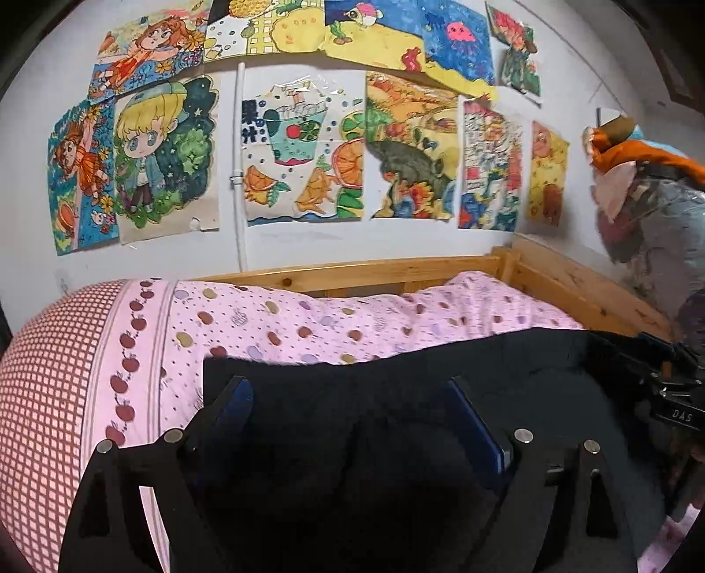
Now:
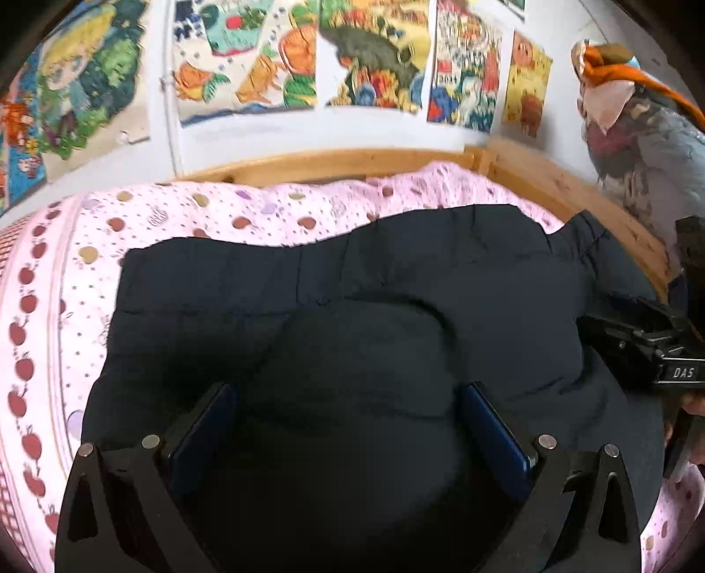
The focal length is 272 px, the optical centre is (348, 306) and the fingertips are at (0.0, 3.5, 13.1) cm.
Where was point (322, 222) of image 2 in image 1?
[367, 335]
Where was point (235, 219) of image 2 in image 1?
[300, 328]
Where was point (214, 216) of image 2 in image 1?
[283, 323]
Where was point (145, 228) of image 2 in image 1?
[230, 325]
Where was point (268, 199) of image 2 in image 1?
[325, 310]
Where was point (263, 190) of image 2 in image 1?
[320, 300]
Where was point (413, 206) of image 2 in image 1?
[441, 322]
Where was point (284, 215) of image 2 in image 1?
[338, 327]
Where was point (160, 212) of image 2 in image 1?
[241, 314]
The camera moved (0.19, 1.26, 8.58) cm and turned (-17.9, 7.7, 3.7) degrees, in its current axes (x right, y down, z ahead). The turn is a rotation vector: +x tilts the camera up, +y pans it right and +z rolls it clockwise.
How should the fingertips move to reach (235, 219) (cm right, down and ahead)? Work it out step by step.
In image 1: (300, 328)
Lens distortion: too large to triangulate
Depth by eye ~ 24.0 cm
Right of the camera ~ -10.9 cm
Down from the camera ~ -8.5 cm
Offset = (right, down, depth) - fingertips = (-10.9, -8.5, 24.0) - (0.0, 3.5, 13.1) = (-10.9, -12.0, 10.9) cm
Between the fingers? no
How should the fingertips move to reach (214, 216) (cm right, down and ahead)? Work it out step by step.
In image 1: (283, 323)
Lens distortion: too large to triangulate
Depth by eye ~ 23.1 cm
Right of the camera ~ -13.0 cm
Down from the camera ~ -8.7 cm
Offset = (right, down, depth) - fingertips = (-13.0, -8.7, 23.1) - (0.0, 3.5, 13.1) = (-13.0, -12.2, 10.0) cm
Between the fingers? no
